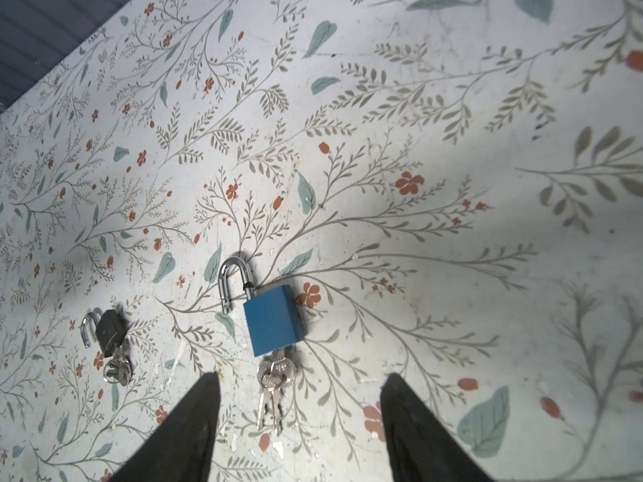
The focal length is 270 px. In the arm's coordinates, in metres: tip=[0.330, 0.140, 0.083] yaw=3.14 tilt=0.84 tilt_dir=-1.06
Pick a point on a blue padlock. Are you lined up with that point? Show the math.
Blue padlock: pixel (273, 326)
Going straight down, the gripper lands at: (360, 354)
Gap right in the image: about -0.052 m
Gap up in the image: about 0.014 m
Image right, in the arm's axes = (cos(yaw), sin(yaw)) = (cos(3.14), sin(3.14)) = (-1.000, 0.002)
Image up, in the arm's axes = (-sin(yaw), cos(yaw)) = (-0.002, -1.000)
Move = gap right * image right + gap up * image up = -0.052 * (-1.000, 0.002) + 0.014 * (-0.002, -1.000) = (0.052, -0.014) m
Target = tip + move = (0.330, 0.140) + (0.052, -0.014) = (0.382, 0.126) m
Distance to move = sqrt(0.052^2 + (-0.014)^2) = 0.054 m
Lined up (within 0.02 m)? 0.054 >= 0.02, so no
